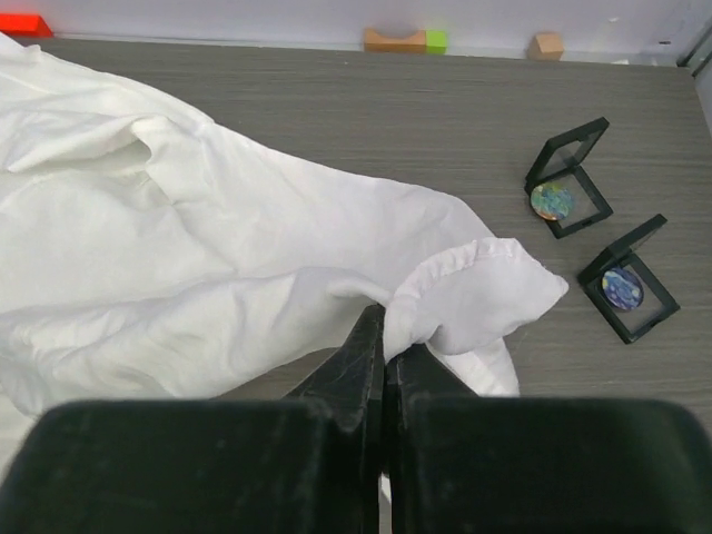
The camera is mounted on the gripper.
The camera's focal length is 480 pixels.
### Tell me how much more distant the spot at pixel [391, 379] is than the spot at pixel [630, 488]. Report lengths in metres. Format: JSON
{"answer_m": 0.061}

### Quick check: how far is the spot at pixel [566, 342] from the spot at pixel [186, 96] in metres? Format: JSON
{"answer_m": 0.485}

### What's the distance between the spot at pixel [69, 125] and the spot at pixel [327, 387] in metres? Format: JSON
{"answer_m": 0.500}

